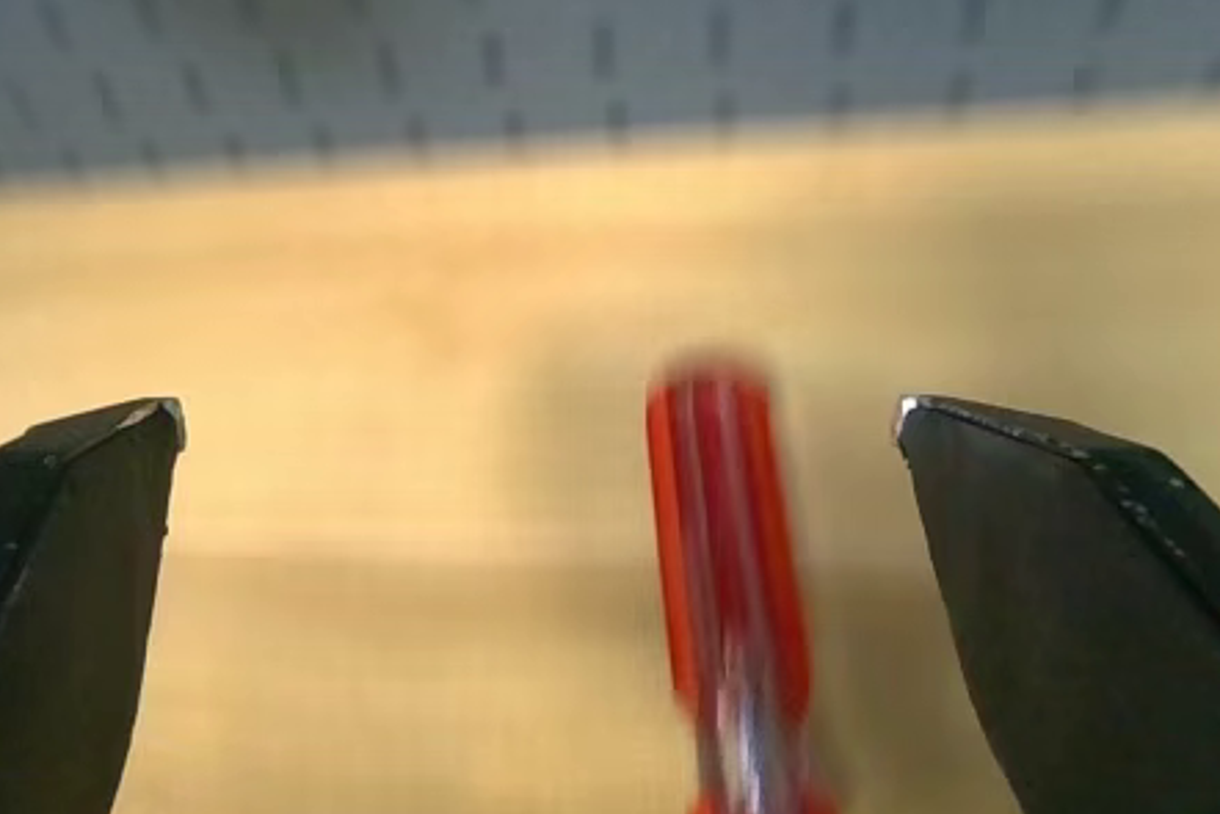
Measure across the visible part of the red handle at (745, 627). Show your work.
Physical span ≈ 2.3 cm
Edge pixels: (665, 637), (805, 621)
Apparent span = √((805 − 665)² + (637 − 621)²) = 141 px
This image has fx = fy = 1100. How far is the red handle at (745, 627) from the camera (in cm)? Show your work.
Depth = focal length × physical span ÷ apparent span = 1100 × 2.3 ÷ 141 = 17.9 cm
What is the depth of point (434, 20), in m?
0.246
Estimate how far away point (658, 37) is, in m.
0.239
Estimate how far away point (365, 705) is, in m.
0.208
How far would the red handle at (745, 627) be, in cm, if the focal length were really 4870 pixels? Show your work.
Depth = focal length × physical span ÷ apparent span = 4870 × 2.3 ÷ 141 = 79.4 cm
